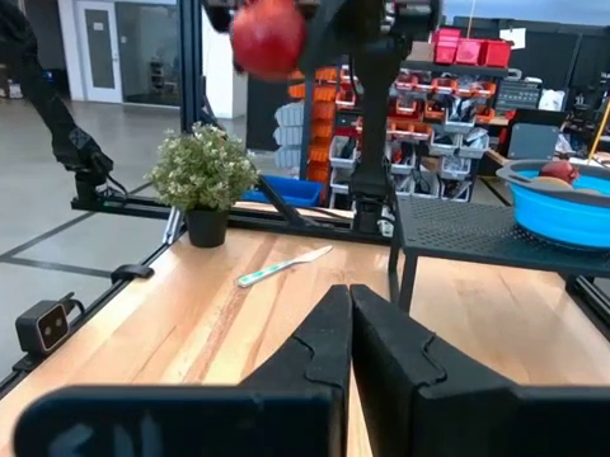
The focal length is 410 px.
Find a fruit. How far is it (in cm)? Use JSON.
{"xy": [270, 32], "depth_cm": 23.5}
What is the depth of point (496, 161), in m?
2.274
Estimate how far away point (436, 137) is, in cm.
235.3
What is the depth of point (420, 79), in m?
2.263
